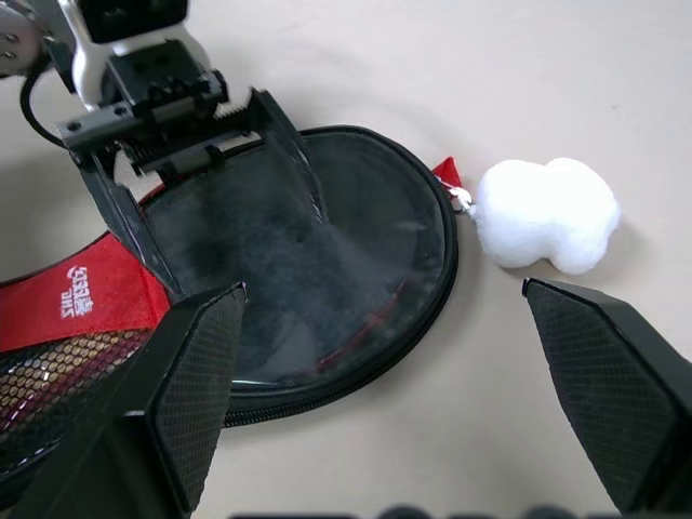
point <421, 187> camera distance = 23.6 cm
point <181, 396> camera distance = 6.5 cm
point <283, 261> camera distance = 22.3 cm
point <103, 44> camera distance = 16.4 cm
